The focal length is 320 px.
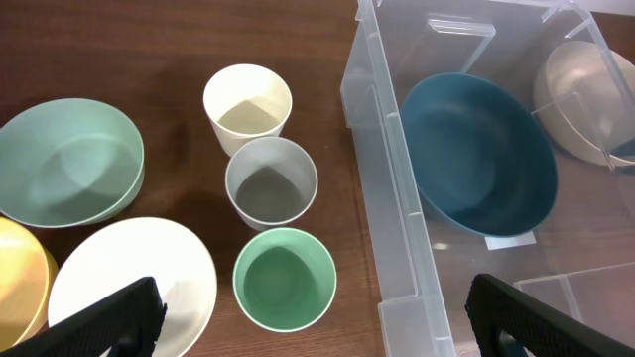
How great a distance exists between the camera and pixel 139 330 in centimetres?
8.3

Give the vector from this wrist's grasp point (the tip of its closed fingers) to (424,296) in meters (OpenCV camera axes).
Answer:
(0.071, 0.044, 0.119)

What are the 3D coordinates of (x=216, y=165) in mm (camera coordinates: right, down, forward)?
(-111, -16, 348)

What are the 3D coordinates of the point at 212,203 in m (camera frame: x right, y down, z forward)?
(-0.110, 0.025, 0.333)

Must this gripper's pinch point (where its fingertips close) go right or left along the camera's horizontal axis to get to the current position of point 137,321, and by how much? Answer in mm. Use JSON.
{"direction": "left", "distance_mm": 46}

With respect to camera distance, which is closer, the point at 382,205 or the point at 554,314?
the point at 554,314

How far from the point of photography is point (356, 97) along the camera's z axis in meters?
0.347

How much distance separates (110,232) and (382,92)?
0.249m

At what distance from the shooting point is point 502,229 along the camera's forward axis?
34.2 cm

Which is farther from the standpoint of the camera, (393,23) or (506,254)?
(506,254)

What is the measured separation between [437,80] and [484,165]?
12.7 centimetres

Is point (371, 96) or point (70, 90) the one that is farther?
point (70, 90)

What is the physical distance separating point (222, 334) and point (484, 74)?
1.530 ft

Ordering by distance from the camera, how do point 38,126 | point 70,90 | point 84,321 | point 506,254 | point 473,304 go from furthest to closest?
1. point 506,254
2. point 70,90
3. point 38,126
4. point 473,304
5. point 84,321

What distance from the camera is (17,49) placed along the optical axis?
0.346 metres

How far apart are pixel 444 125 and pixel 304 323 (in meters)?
0.309

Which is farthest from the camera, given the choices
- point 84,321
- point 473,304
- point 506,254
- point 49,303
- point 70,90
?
point 506,254

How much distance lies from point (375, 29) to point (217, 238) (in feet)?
0.806

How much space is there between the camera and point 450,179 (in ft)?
1.307

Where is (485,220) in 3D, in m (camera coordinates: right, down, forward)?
(0.192, 0.047, 0.370)

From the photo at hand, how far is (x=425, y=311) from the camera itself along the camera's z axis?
21.4 centimetres

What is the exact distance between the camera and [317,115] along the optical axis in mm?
398

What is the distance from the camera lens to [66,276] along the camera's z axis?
0.804 ft

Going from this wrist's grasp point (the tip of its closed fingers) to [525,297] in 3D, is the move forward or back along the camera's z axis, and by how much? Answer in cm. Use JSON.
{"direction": "back", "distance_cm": 1.9}

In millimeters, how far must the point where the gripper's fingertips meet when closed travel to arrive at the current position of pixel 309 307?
194

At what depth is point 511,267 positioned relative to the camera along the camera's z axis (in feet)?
1.250

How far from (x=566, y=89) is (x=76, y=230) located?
0.545 meters
